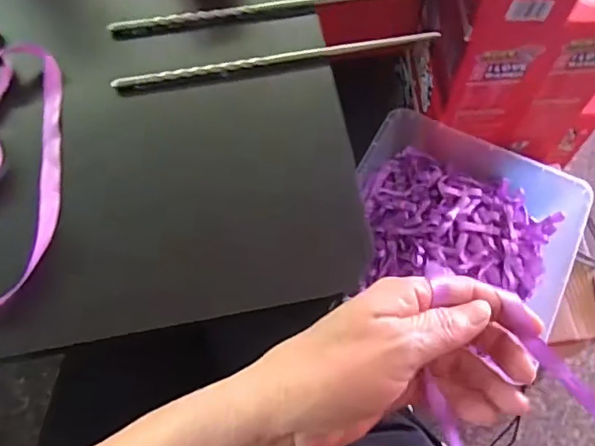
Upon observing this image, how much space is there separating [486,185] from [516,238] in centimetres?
9.6

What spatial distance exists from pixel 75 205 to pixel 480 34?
46.9 centimetres

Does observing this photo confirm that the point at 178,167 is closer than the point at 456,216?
Yes

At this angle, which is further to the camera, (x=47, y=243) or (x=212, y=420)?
(x=47, y=243)

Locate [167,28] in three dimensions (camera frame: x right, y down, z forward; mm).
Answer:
(-90, -136, 387)

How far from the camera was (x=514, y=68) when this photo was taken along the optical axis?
661 millimetres

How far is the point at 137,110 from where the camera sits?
38.0cm

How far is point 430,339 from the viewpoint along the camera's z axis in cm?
23.9

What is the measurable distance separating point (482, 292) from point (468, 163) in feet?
1.805

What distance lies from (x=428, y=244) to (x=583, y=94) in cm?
29.9

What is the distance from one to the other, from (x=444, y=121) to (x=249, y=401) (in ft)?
2.024

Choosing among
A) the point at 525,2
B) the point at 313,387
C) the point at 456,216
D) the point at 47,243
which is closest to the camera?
the point at 313,387

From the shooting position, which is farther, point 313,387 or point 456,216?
point 456,216

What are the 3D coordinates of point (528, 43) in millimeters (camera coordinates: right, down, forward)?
(274, -213, 624)

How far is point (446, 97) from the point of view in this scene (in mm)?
725

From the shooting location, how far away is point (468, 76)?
67.0 centimetres

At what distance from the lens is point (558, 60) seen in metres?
0.668

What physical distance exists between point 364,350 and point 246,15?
10.59 inches

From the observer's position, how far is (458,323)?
25.0 cm

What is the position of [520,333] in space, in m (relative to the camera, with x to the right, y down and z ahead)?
(0.113, 0.056, 0.266)

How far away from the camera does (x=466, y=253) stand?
0.715 metres

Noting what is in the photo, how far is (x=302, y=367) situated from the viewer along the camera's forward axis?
23.0 centimetres

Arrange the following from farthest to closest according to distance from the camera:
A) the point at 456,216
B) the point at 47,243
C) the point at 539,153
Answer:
1. the point at 539,153
2. the point at 456,216
3. the point at 47,243
